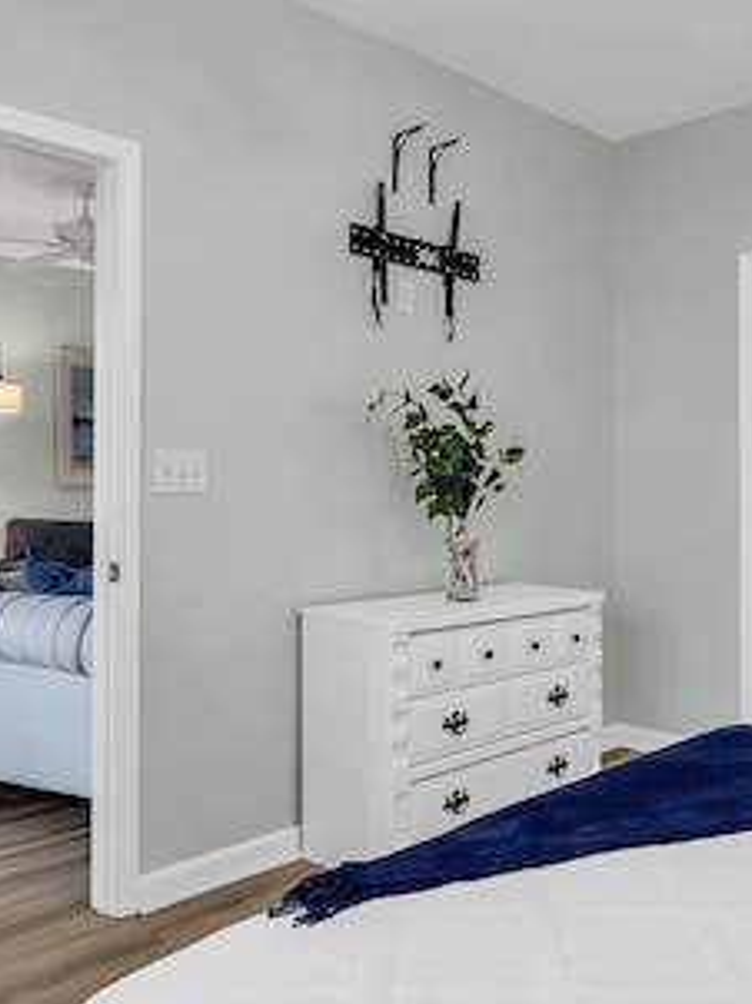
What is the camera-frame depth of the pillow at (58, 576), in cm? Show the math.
Opposite edges: (23, 569), (93, 579)
True span across the view ≈ 26.7 cm
Span in the image = √((93 - 23)² + (579 - 569)²) = 71 px
Focal length ≈ 1060 px
Depth = focal length · true span / span in the image = 1060 · 26.7 / 71 = 398.6 cm
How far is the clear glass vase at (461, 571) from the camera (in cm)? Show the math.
Opposite edges: (463, 531), (463, 603)
True span across the view ≈ 23.4 cm
Span in the image = 603 - 531 = 72 px
Depth = focal length · true span / span in the image = 1060 · 23.4 / 72 = 344.5 cm
